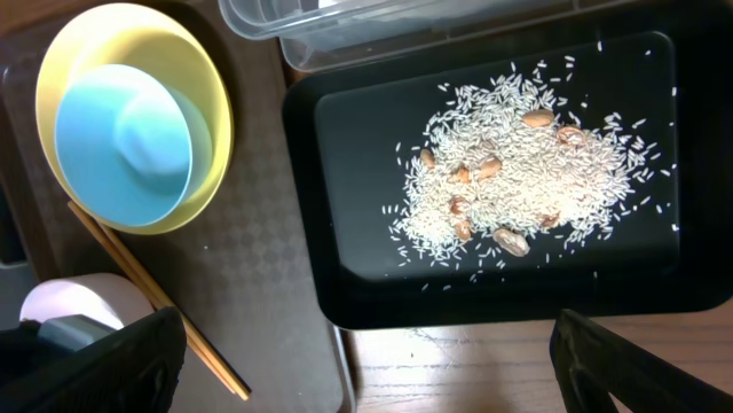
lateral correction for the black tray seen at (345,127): left 1.5 centimetres
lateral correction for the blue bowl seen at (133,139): left 20.2 centimetres
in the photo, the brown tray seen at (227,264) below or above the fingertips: above
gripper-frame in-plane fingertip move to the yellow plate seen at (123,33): left 19.9 centimetres, then up 7.3 centimetres
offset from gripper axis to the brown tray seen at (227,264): left 12.3 centimetres, then down 11.5 centimetres
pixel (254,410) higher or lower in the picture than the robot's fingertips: lower
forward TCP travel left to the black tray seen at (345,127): 21.6 centimetres
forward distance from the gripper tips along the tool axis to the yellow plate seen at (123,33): 26.1 centimetres
